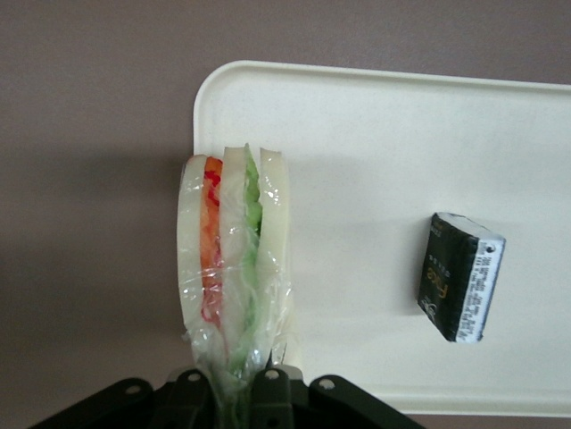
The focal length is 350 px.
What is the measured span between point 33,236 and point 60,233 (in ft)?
0.064

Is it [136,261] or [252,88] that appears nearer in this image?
[252,88]

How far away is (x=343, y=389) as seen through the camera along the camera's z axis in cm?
10.3

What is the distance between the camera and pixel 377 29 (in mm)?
222

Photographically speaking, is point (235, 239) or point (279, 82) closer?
point (235, 239)

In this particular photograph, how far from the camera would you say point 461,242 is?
21.5 cm

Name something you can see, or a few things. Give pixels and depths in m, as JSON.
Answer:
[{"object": "small dark packet", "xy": [459, 276], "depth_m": 0.217}, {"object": "wrapped sandwich", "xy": [234, 269], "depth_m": 0.131}]

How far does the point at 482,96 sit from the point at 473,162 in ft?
0.147

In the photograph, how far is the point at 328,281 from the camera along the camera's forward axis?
0.267m

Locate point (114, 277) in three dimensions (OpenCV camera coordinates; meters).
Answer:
(-0.132, 0.044, 0.262)

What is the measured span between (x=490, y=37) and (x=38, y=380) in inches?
16.74

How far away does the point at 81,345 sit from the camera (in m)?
0.277

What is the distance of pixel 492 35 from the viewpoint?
225 millimetres

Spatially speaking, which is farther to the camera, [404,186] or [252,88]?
[404,186]

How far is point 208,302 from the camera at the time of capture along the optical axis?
12.9cm

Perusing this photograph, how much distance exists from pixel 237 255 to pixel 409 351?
0.219 meters

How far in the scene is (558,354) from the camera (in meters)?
0.294

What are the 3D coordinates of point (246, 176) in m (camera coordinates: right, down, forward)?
(-0.017, -0.017, 0.143)
